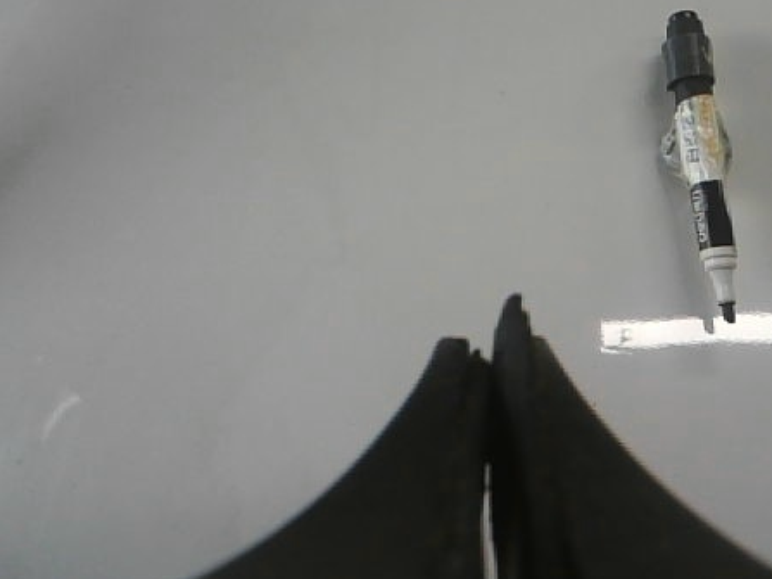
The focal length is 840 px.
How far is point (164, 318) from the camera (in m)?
0.381
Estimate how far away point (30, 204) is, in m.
0.398
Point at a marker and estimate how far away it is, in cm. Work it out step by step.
Location: (695, 144)
Opposite edges: (671, 16), (729, 322)
Apparent size = sqrt((729 - 671)^2 + (322 - 16)^2) = 311 px
Physical size: about 13.3 cm
Depth = focal length * physical size / apparent size = 840 * 13.3 / 311 = 35.9 cm
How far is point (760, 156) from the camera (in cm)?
38.0
